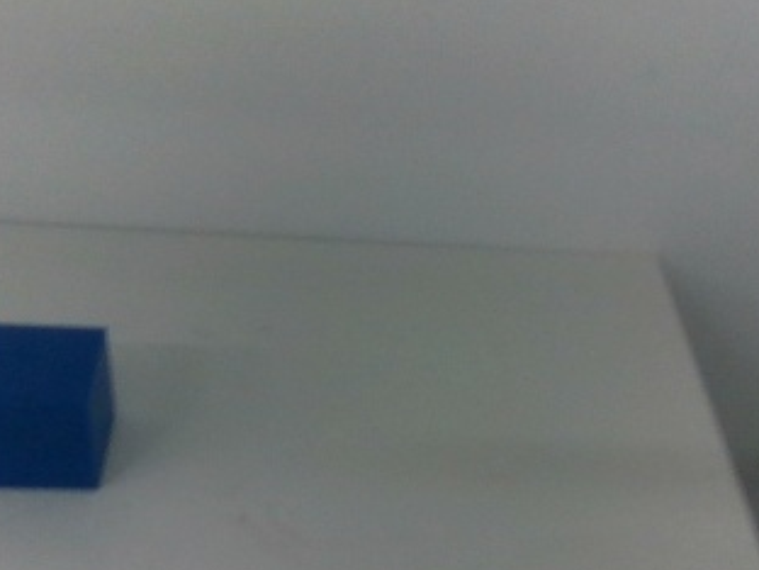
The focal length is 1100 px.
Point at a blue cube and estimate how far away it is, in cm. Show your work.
Position in the image: (37, 405)
Edge pixels: (34, 489), (38, 324)
Apparent size = √((38 − 34)² + (489 − 324)²) = 165 px
Real size ≈ 7.2 cm
Distance = focal length × real size ÷ apparent size = 1100 × 7.2 ÷ 165 = 48.0 cm
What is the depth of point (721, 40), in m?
0.59
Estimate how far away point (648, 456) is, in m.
0.54
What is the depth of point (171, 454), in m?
0.51
